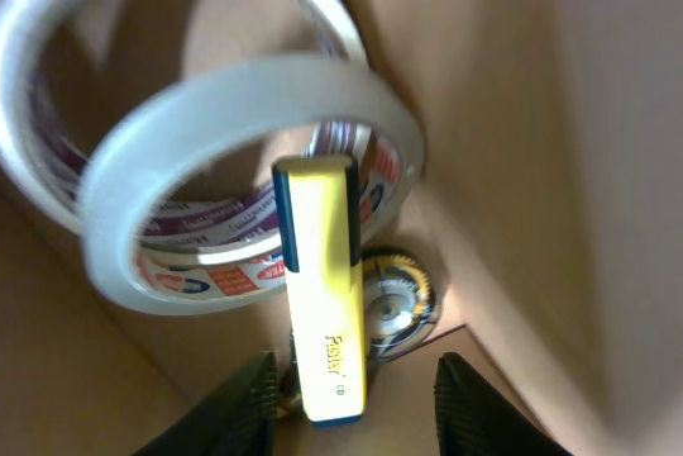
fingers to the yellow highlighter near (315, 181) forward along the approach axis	3.7 centimeters
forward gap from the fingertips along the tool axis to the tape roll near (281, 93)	1.6 centimeters
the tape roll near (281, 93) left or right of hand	Left
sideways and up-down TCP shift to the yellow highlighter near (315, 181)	0.9 centimeters left, then 3.4 centimeters up
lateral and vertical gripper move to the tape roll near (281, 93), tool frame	1.4 centimeters left, then 6.0 centimeters up
